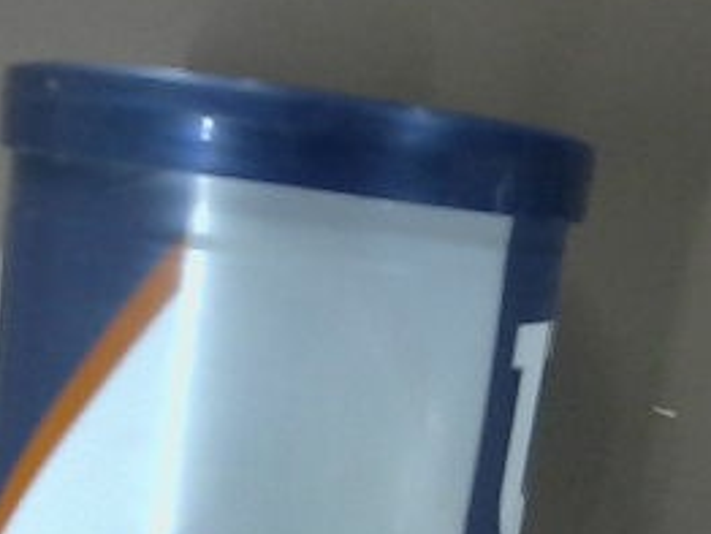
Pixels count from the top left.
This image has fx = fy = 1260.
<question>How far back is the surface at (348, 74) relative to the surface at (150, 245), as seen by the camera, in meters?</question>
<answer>0.067</answer>
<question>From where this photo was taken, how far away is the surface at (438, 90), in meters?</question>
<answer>0.209</answer>
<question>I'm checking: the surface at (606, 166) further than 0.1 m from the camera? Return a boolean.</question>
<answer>true</answer>
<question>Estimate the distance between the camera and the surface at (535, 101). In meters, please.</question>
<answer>0.209</answer>
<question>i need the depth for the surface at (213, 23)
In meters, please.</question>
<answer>0.209</answer>
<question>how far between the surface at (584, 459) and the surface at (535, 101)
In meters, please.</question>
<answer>0.060</answer>
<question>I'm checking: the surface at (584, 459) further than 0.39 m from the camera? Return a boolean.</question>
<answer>false</answer>
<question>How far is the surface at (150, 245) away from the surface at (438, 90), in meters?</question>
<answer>0.080</answer>
